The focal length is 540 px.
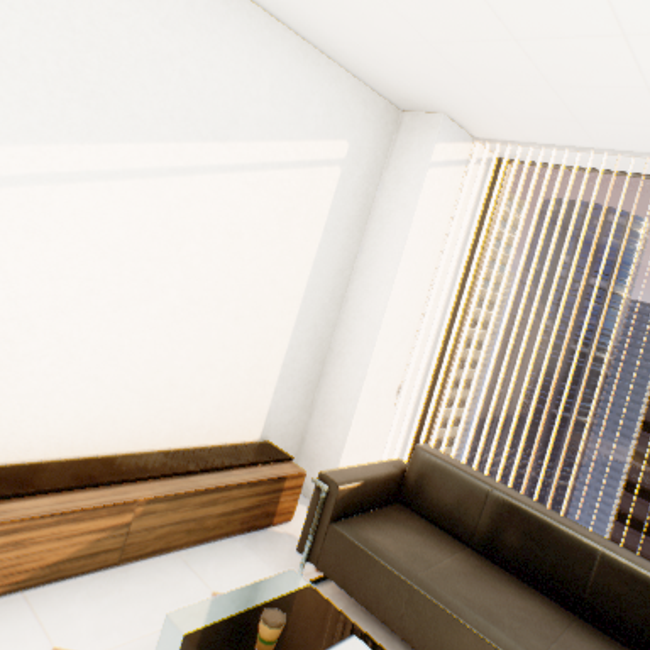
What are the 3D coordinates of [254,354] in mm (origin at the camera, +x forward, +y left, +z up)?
(3739, 452, -169)

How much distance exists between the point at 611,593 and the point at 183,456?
2.38m

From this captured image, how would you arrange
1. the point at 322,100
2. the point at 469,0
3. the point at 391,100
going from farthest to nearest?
the point at 391,100 > the point at 322,100 > the point at 469,0

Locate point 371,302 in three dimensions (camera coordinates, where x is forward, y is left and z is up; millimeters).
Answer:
(4028, -360, 194)

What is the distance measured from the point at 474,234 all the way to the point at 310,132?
182 centimetres

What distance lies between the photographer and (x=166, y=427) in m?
3.43

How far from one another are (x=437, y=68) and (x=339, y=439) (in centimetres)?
264

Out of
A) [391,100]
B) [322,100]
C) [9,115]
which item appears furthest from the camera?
[391,100]

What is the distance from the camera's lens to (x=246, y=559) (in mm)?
3292

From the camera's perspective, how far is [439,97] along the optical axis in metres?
3.44

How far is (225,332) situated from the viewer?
351cm

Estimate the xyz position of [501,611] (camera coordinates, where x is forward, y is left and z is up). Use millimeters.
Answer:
(2585, -813, -1271)

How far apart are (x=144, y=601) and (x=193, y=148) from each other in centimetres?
223

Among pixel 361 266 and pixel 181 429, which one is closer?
pixel 181 429

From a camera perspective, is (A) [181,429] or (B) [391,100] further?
(B) [391,100]

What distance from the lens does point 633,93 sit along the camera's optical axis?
8.20 feet

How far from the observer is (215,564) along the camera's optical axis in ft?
10.4

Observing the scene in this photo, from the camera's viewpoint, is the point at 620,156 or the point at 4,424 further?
the point at 620,156

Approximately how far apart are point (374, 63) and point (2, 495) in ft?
9.71

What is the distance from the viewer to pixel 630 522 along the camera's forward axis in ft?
173

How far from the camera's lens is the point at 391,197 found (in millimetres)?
3992

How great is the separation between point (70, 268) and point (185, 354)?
0.87 m

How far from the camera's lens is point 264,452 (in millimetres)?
3835
